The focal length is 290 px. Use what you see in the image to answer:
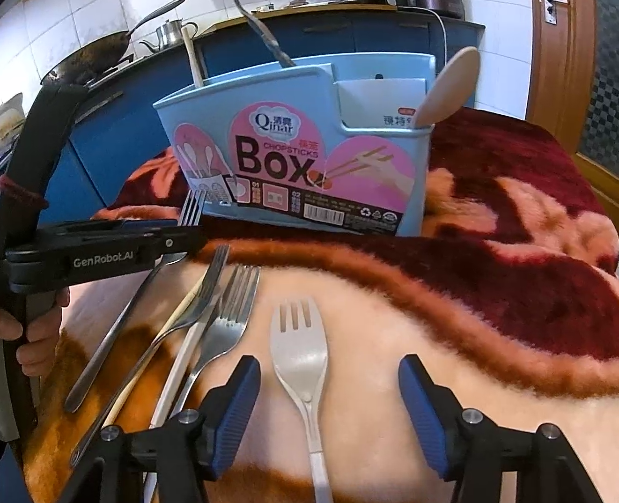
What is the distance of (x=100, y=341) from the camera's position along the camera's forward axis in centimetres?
15.8

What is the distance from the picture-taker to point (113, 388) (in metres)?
0.130

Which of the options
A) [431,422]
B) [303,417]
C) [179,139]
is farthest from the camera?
[179,139]

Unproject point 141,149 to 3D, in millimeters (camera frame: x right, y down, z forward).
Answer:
(-429, -274, 614)

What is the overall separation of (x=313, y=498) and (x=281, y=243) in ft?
0.482

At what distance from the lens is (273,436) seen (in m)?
0.102

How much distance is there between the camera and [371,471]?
0.084 meters

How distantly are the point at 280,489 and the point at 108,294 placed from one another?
0.195 m

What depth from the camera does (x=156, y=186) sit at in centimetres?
31.5

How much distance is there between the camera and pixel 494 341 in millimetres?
111

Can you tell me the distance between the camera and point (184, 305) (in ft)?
0.530

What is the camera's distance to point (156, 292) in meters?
0.178

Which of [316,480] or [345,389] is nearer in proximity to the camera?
[316,480]

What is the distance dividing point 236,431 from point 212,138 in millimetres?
166

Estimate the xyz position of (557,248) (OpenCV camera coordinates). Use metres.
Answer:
(0.183, -0.009, 0.155)

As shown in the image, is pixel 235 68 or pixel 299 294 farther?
pixel 235 68

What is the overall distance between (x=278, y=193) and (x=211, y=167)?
5.5 centimetres

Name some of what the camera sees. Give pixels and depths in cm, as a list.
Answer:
- white fork (301, 365): 11.9 cm
- blanket-covered worktop (491, 360): 10.4 cm
